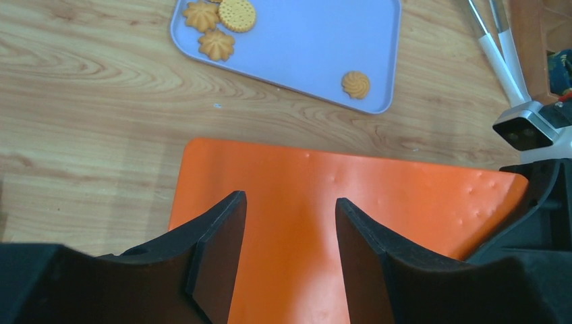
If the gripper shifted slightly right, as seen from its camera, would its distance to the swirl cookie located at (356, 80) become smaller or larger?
smaller
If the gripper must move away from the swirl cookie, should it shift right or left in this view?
left
